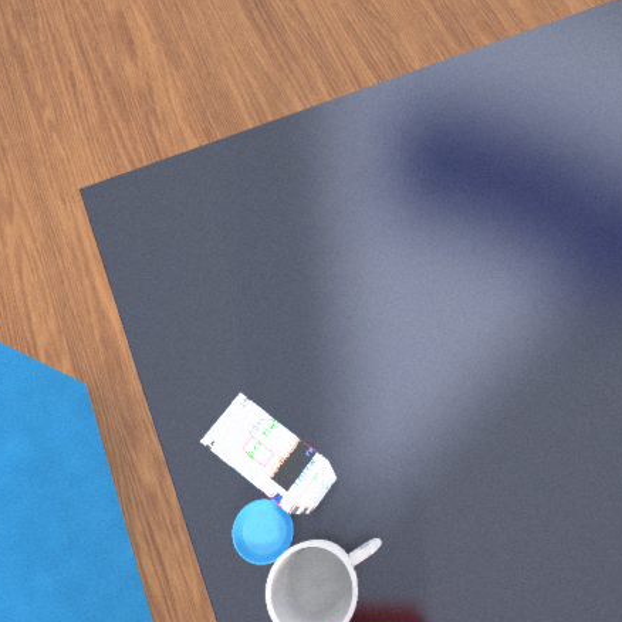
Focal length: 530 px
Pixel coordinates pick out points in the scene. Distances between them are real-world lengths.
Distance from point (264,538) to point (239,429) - 26.1cm
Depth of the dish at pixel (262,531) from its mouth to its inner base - 1.2cm
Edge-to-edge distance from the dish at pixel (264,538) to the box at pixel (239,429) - 1.3cm
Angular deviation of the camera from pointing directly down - 22°
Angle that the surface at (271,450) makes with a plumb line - 90°
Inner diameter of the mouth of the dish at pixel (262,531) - 7.3cm
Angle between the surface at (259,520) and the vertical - 90°
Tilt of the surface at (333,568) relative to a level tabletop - 0°
